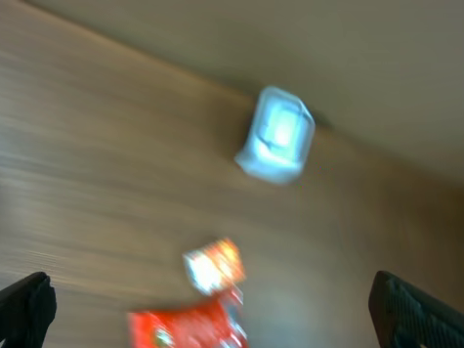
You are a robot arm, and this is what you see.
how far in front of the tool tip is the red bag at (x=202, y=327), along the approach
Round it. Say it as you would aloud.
twenty-three centimetres
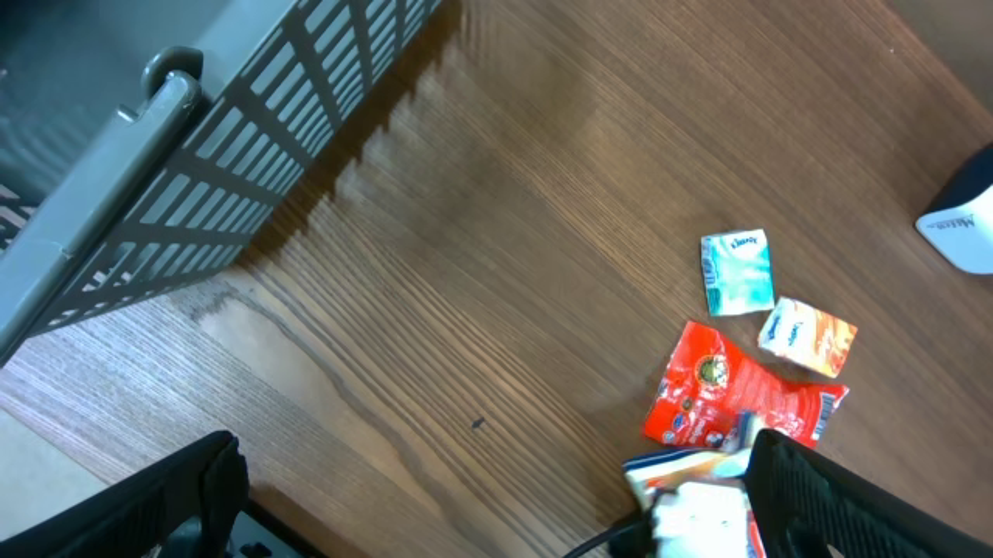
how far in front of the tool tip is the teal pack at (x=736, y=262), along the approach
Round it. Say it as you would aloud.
thirty-three centimetres
